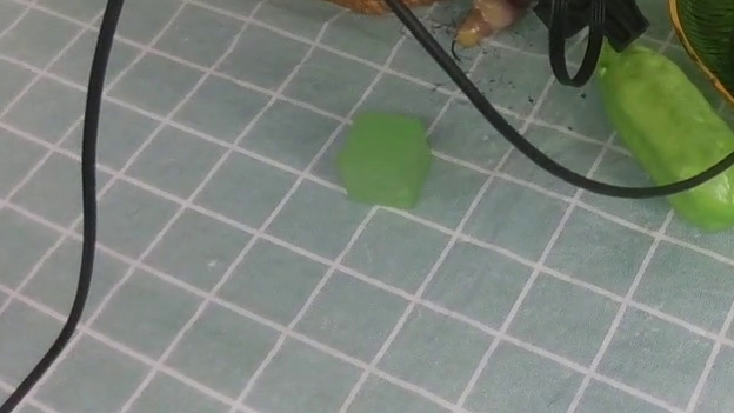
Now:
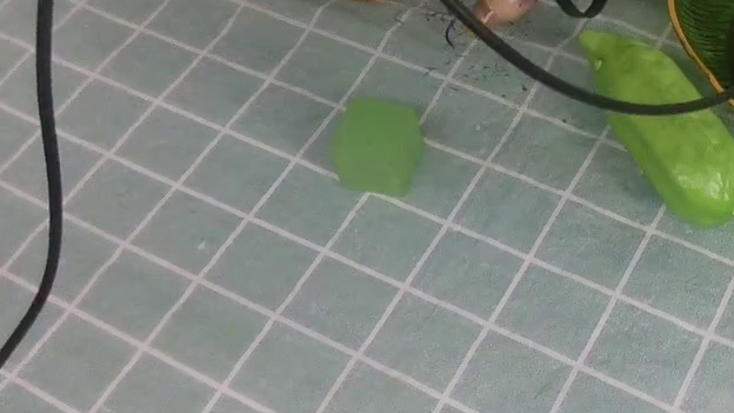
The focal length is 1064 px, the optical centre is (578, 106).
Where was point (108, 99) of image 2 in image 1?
[117, 119]
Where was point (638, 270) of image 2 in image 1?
[647, 275]
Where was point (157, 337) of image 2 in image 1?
[170, 355]
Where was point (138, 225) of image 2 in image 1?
[149, 244]
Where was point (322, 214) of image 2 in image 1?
[332, 228]
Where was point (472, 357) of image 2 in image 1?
[484, 367]
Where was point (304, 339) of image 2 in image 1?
[316, 353]
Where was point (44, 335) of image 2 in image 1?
[58, 357]
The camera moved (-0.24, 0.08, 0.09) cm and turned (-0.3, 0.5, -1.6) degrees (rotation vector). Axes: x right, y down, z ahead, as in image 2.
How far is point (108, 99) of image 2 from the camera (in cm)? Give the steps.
Same point in image 1: (117, 119)
Lens distortion: small
With the camera's turn undone = (117, 119) rotated by (0.3, -0.5, 1.6) degrees = (106, 100)
Parallax in x = 106 − 108 = -2 px, too small to triangulate
Depth ≈ 61.3 cm
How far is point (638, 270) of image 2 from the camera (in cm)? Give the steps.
Same point in image 1: (647, 275)
Lens distortion: small
With the camera's turn undone = (647, 275) rotated by (0.3, -0.5, 1.6) degrees = (633, 271)
Parallax in x = 633 − 638 = -5 px, too small to triangulate
Depth ≈ 52.0 cm
